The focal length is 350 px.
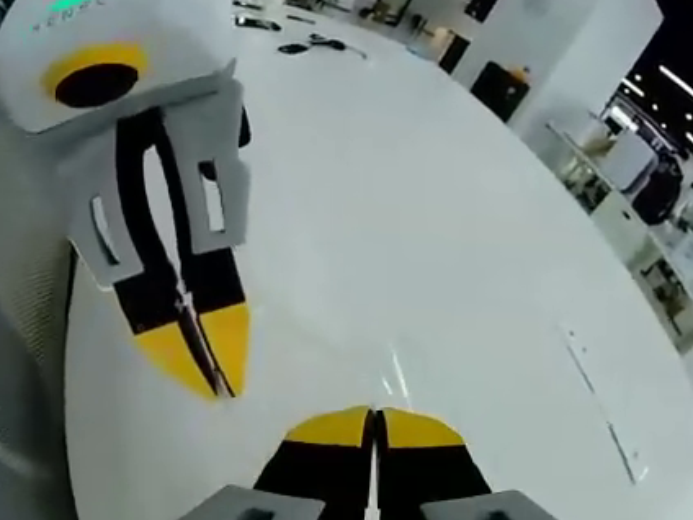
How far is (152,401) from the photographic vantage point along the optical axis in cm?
19.8

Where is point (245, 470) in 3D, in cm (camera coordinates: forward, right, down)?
(19.6, -7.0, 14.2)

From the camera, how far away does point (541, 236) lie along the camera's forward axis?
636 mm

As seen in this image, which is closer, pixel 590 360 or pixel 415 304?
pixel 415 304

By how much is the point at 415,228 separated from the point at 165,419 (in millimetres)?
372

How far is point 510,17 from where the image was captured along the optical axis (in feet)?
6.860

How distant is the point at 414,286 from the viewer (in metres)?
0.378

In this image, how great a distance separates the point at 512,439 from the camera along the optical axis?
288mm

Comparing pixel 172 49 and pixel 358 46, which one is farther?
pixel 358 46

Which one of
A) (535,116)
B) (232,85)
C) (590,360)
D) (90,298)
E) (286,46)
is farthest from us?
(535,116)

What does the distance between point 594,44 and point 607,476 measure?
272.3 cm

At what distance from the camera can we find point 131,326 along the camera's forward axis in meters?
0.127

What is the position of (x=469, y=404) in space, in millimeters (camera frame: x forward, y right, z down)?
(301, 117, 143)

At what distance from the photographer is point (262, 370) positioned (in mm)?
251

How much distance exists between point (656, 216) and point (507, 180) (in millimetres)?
1739

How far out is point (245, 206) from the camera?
132 mm

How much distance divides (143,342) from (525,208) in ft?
2.485

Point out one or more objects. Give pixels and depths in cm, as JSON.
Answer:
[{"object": "table", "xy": [451, 231], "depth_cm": 49.1}]
